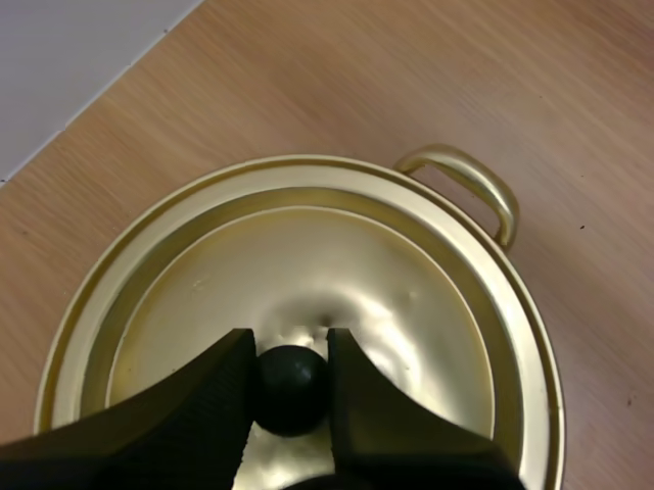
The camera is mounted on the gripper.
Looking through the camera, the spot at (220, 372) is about nine centimetres away.
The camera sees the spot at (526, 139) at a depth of twenty-three centimetres.
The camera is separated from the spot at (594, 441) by twenty-one centimetres.
